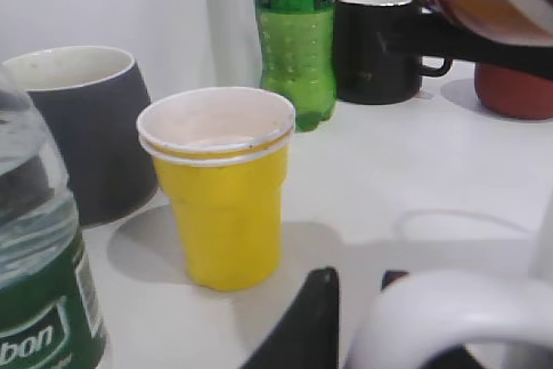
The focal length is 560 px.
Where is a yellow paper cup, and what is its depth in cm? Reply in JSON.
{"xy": [218, 185], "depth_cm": 24.1}
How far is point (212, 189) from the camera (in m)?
0.242
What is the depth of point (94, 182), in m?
0.311
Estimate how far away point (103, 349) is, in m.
0.207
